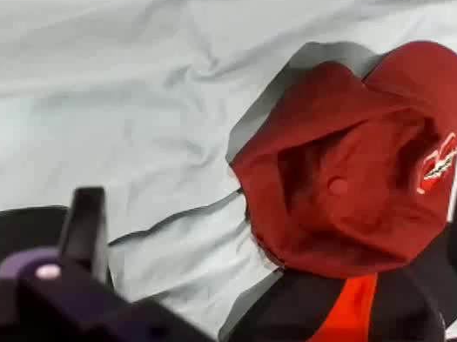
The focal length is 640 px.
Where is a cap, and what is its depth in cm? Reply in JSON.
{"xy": [343, 167], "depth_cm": 48.6}
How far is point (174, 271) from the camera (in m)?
0.561
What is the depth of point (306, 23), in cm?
51.2
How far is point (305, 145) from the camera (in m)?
0.505
